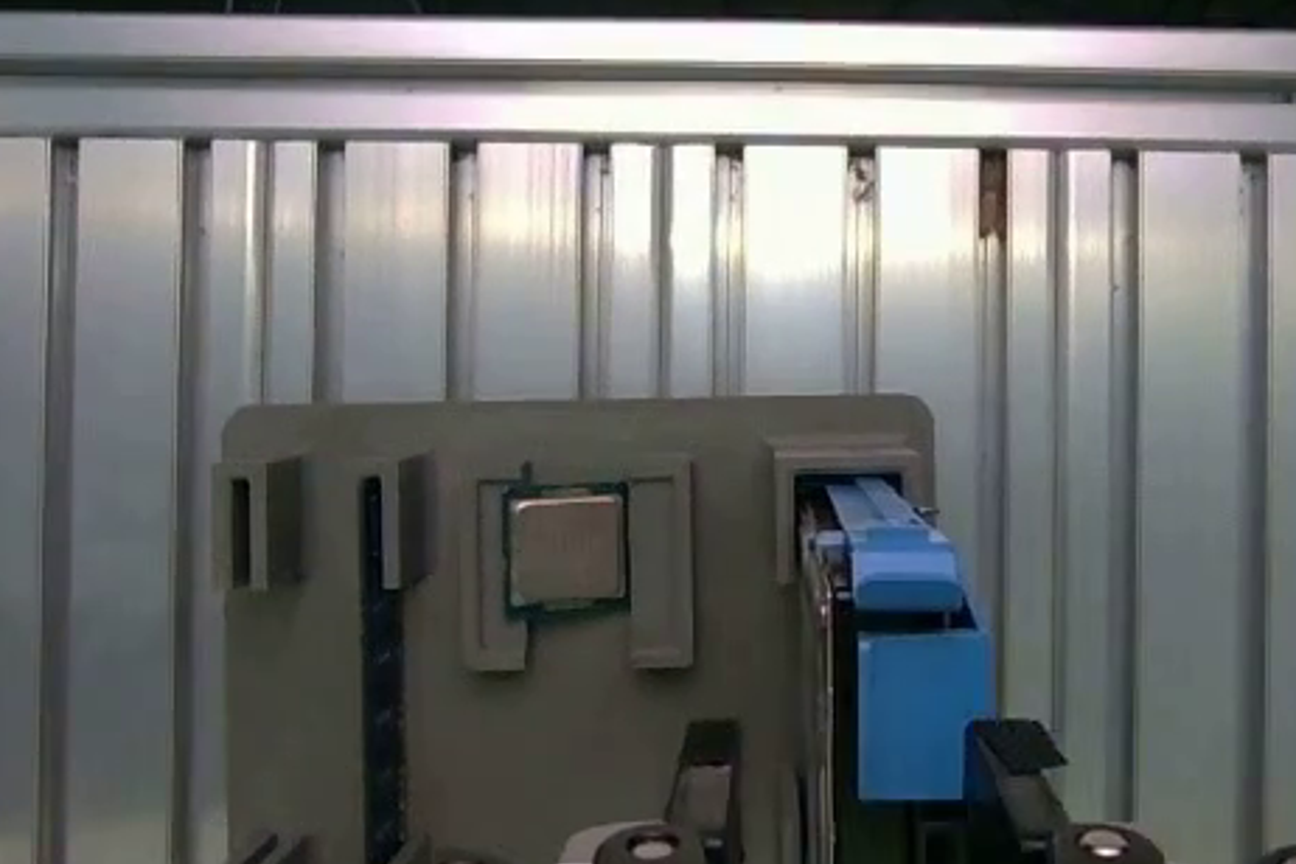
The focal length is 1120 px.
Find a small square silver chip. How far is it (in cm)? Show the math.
Location: (573, 548)
Edge pixels: (509, 548), (624, 548)
Apparent size = 624 - 509 = 115 px
Real size ~ 3.2 cm
Depth = focal length * real size / apparent size = 1120 * 3.2 / 115 = 31.2 cm
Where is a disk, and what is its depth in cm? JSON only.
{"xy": [904, 638], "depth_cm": 17.7}
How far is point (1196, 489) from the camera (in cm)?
33.8
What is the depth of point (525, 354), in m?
0.335
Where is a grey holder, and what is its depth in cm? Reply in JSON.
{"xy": [321, 781], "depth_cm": 32.0}
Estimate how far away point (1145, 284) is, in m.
0.339
